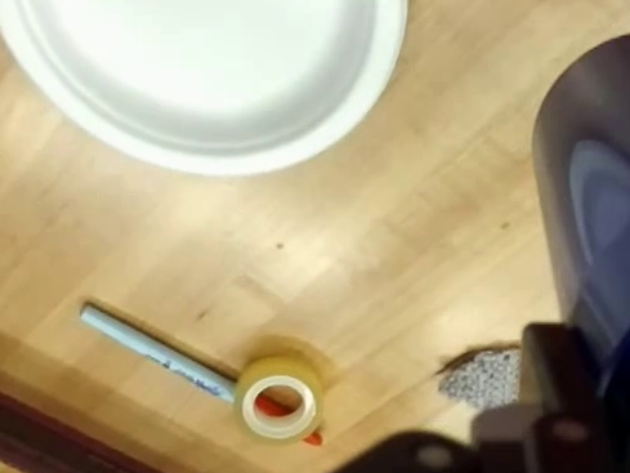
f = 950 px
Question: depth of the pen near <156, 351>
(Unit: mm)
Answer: 480mm.

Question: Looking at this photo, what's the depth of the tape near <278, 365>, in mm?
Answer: 475mm.

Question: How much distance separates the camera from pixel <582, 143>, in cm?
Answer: 19.8cm.

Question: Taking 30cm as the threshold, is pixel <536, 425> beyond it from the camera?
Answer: No.

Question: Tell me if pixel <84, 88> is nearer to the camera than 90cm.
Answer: Yes.

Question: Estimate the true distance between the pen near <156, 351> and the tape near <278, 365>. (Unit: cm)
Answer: 6.1cm.

